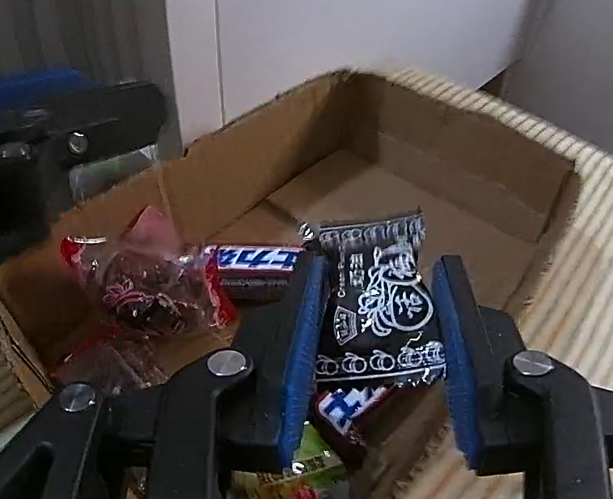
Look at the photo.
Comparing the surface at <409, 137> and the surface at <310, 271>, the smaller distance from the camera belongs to the surface at <310, 271>.
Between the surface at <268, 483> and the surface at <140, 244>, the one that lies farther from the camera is the surface at <140, 244>.
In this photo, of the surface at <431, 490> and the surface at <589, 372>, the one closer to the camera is the surface at <431, 490>.
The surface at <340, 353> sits 0.109 m from the camera.
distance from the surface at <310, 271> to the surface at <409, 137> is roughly 0.210 m
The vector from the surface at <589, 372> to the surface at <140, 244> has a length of 0.219 m.
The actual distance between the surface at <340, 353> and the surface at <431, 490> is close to 0.116 m.
